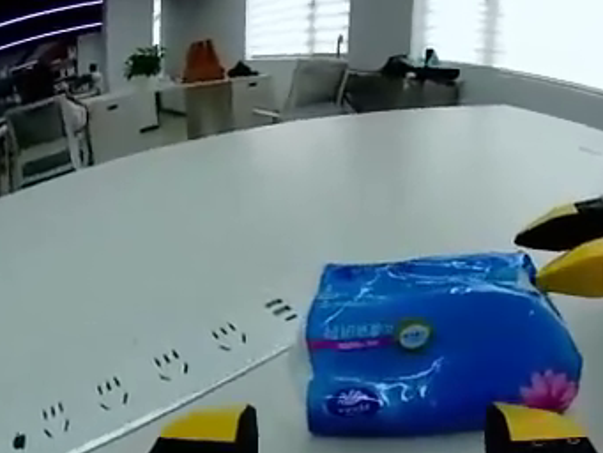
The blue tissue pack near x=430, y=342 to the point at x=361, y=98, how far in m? Close to 2.44 m.
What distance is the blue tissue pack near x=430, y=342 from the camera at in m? Looks like 0.15 m.
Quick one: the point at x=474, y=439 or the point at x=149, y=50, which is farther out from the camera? The point at x=149, y=50 sits farther back.
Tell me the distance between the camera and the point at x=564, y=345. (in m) Roughly 0.14 m.
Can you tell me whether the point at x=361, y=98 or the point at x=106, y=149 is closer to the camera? Pretty sure it's the point at x=361, y=98.
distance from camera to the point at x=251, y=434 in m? Roughly 0.10 m from the viewpoint.
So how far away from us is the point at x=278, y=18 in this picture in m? It's roughly 3.60 m from the lens.
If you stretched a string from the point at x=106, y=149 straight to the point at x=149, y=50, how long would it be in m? Best guess: 1.24 m.
